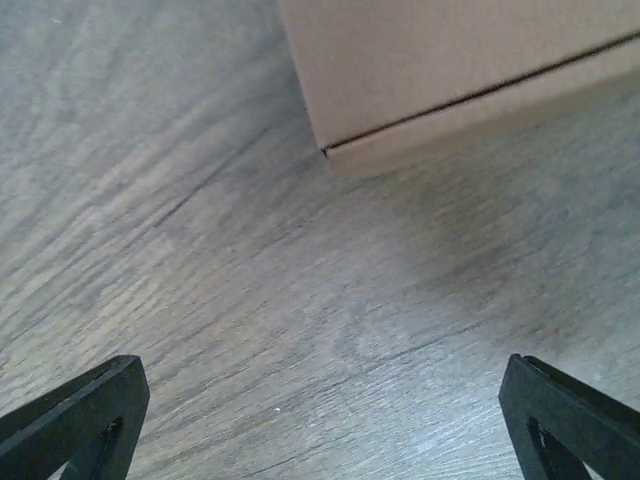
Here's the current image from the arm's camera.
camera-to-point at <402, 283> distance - 14.7 centimetres
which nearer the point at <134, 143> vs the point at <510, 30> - the point at <510, 30>
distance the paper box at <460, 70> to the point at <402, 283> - 8.2 centimetres
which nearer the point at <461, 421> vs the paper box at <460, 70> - the paper box at <460, 70>
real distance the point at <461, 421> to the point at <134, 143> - 18.5 centimetres
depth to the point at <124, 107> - 18.5 centimetres
